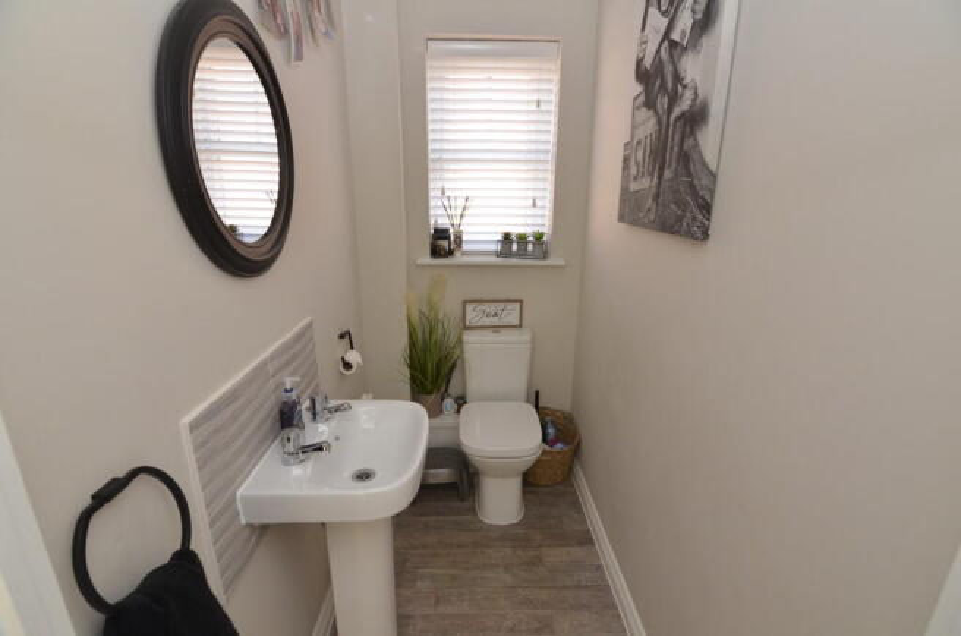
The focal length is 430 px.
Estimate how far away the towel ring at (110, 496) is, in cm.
61.4
